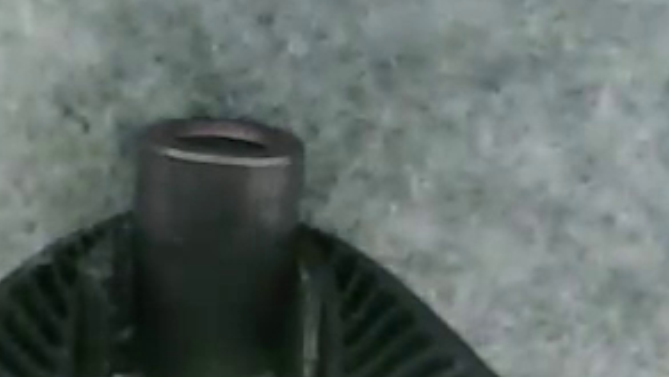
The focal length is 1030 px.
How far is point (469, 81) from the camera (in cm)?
11.7
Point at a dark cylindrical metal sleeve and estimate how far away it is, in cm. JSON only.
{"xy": [218, 195], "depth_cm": 10.6}
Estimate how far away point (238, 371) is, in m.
0.111
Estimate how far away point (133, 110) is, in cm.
11.7
